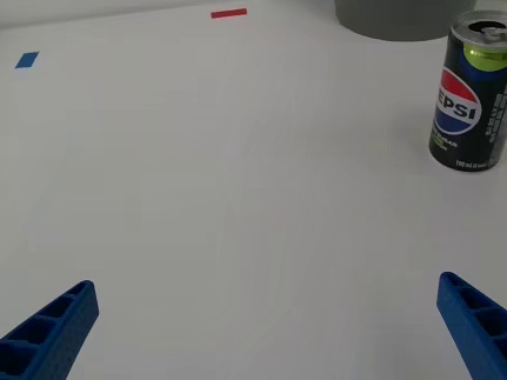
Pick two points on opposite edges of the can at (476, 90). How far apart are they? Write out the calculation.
Real span ≈ 11.0 cm
Endpoints: (453, 167), (501, 12)
Apparent span = √((501 − 453)² + (167 − 12)²) = 162 px
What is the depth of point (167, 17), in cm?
60.2
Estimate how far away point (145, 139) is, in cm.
39.9
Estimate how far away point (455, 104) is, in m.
0.309
